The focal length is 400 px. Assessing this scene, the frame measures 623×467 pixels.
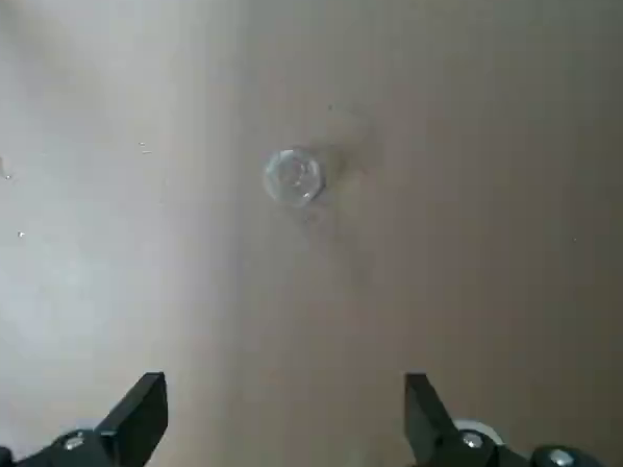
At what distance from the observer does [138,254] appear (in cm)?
62.5

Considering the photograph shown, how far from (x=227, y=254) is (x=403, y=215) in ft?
0.918

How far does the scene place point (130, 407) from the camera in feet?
0.402

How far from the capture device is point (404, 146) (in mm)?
617

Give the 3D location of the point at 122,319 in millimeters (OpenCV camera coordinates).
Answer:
(-299, 136, 633)

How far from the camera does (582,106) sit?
0.616 meters

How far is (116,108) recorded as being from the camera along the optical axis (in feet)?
1.984

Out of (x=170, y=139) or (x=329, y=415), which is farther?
(x=329, y=415)

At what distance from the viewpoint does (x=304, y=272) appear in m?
0.632

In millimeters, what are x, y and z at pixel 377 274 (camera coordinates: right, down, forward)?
(104, 65, 633)

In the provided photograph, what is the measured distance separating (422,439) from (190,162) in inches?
22.36

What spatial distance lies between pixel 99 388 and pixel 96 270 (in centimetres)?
19.2

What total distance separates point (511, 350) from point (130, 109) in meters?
0.705

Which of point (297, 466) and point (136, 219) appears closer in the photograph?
point (136, 219)

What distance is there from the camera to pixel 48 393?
641 mm

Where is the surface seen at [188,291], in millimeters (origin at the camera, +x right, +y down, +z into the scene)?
(-193, 91, 631)

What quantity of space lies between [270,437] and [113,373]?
0.274 metres

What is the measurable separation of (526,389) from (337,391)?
0.311 metres

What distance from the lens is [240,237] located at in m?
0.625

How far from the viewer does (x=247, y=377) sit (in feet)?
2.117

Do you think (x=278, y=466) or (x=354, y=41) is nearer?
(x=354, y=41)
